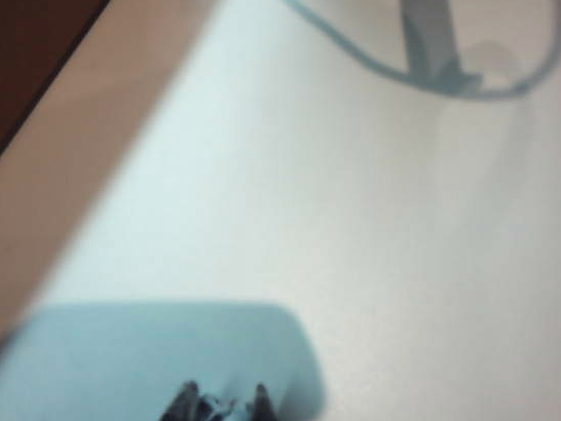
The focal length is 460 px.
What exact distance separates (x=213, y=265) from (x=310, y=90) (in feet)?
0.196

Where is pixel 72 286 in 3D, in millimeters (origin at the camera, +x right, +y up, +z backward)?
(-54, -20, -121)

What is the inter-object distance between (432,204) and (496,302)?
1.19 inches

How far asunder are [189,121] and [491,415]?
11.1cm

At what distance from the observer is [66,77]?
0.458 ft

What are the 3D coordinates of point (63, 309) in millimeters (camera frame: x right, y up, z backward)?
(-56, -26, -119)

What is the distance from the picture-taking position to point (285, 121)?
0.137 m

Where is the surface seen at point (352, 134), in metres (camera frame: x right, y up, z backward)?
(0.021, 0.022, -0.137)

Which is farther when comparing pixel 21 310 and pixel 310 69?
pixel 310 69

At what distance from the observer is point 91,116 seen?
13.6 cm

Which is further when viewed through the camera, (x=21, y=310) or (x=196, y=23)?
(x=196, y=23)

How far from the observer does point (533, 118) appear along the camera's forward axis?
0.459 feet

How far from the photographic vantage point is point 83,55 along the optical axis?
14.2 cm

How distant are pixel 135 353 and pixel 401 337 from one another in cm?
6.7

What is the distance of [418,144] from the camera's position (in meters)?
0.136

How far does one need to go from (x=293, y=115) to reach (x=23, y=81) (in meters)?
0.076

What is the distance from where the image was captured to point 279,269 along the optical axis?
0.124 metres

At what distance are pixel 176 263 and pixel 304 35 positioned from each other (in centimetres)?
8.1

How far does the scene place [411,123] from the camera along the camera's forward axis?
138 mm

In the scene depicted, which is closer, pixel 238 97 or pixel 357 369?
pixel 357 369

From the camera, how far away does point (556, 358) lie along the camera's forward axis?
0.391 feet
